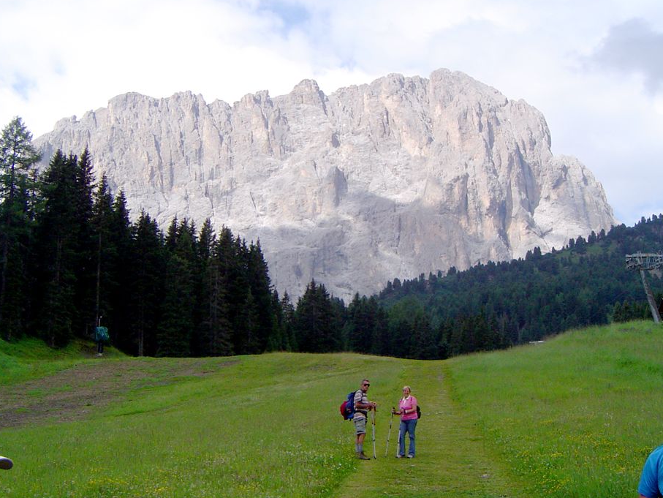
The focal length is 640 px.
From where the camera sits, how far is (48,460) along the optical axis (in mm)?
19287

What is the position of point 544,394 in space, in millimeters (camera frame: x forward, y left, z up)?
(31719, -10587, -7215)

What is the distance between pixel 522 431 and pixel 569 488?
29.6 ft

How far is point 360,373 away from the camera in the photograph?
52.4m

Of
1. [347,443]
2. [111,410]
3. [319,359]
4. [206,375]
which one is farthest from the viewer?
[319,359]

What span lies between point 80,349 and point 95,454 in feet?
151

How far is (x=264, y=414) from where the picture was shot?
1249 inches

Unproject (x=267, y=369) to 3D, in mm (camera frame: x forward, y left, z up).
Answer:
(55763, 5553, -10429)

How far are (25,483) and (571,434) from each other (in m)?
15.6

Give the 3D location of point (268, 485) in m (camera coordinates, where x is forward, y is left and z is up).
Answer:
(14.81, 1.44, -5.41)

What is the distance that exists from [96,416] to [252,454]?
20383mm

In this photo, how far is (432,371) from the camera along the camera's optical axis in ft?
178

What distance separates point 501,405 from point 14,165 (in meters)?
49.0

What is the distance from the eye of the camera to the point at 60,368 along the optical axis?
162ft

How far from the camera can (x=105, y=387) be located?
1780 inches

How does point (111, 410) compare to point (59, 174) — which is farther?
point (59, 174)

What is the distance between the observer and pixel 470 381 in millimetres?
42505

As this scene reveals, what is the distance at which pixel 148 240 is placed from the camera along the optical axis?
7556cm

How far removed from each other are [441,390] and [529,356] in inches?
489

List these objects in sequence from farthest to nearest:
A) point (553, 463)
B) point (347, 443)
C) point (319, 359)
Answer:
point (319, 359) > point (347, 443) > point (553, 463)

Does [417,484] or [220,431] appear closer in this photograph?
[417,484]

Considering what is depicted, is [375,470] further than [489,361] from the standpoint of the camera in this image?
No

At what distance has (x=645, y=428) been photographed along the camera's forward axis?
19.5 metres
